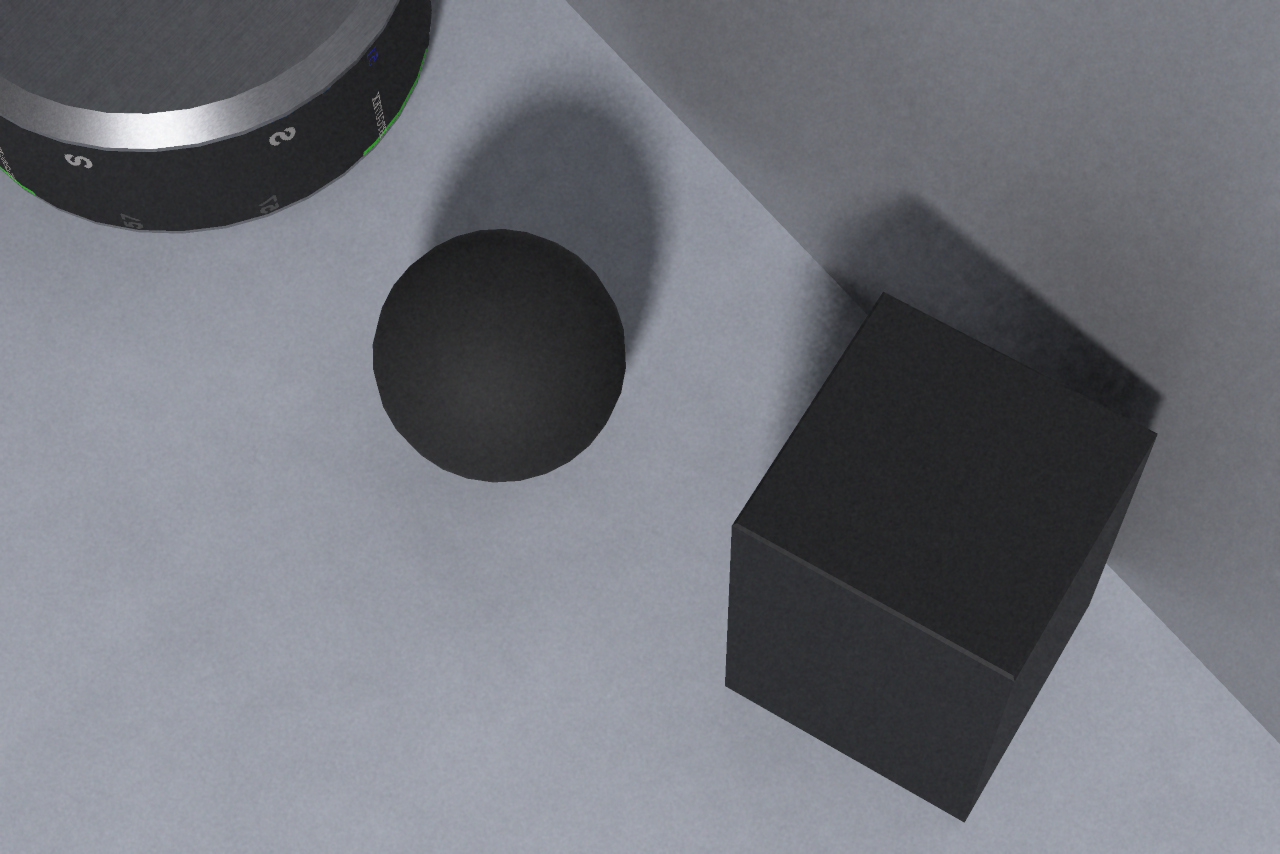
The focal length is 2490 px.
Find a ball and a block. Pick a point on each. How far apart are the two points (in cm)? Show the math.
Ball: at (499, 355), depth ~ 37.2 cm
Block: at (925, 552), depth ~ 32.9 cm
Gap across the image ~ 6.5 cm
Depth gap = 37.2 - 32.9 = 4.3 cm
Straight-line distance = sqrt(gap across the image**2 + depth gap**2) = sqrt(6.5**2 + 4.3**2) = 7.8 cm
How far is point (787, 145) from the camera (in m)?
0.401
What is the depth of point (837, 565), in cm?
32.8
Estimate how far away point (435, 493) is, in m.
0.404
